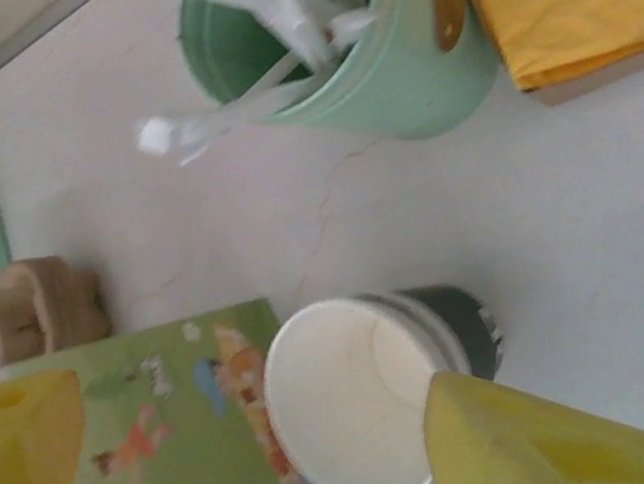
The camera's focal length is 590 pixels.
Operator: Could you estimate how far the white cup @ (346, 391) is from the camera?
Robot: About 31.0 centimetres.
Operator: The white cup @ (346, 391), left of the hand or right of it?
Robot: Right.
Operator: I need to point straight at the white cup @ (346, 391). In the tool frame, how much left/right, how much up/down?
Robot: 5.0 centimetres right, then 16.3 centimetres down.
